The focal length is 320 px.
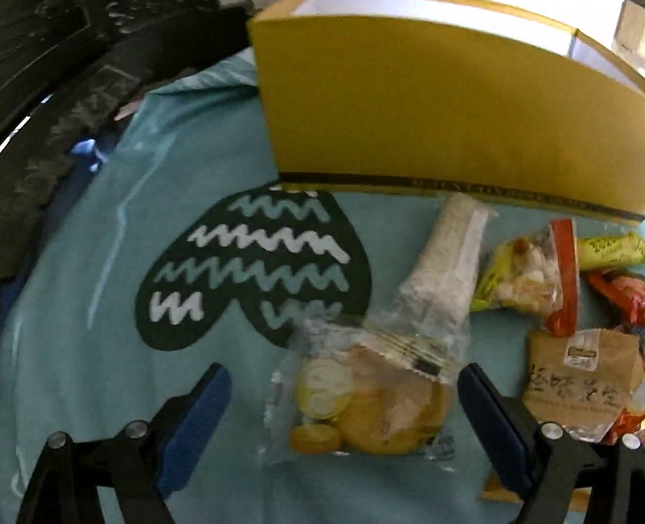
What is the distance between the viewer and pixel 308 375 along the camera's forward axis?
121 millimetres

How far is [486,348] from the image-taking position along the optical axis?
143 millimetres

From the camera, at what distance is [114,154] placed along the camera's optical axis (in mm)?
264

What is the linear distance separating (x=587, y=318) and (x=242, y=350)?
8.21 inches

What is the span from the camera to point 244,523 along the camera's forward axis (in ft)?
0.344

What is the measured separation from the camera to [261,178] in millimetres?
222

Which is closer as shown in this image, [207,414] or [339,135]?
[207,414]

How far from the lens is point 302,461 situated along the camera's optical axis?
122 millimetres

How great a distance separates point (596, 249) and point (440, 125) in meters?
0.131

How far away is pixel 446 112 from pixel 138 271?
21.7 centimetres

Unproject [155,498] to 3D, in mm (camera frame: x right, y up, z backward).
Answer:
(-37, -49, -45)

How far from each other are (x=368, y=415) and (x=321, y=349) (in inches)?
1.30

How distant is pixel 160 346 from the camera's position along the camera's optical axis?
0.160 meters

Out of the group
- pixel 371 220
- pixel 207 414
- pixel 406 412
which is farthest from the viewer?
pixel 371 220

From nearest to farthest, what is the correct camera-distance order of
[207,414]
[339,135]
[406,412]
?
[207,414], [406,412], [339,135]

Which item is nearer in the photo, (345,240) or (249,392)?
(249,392)

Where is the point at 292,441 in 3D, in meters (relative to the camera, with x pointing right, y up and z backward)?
(-0.013, -0.073, -0.113)

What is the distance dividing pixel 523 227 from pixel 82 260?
1.089 ft

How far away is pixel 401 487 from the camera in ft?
0.362

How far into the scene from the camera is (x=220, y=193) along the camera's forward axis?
0.726ft

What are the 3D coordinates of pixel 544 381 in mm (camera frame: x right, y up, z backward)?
(103, -55, -112)

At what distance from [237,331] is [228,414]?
4.4cm

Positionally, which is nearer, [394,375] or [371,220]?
[394,375]
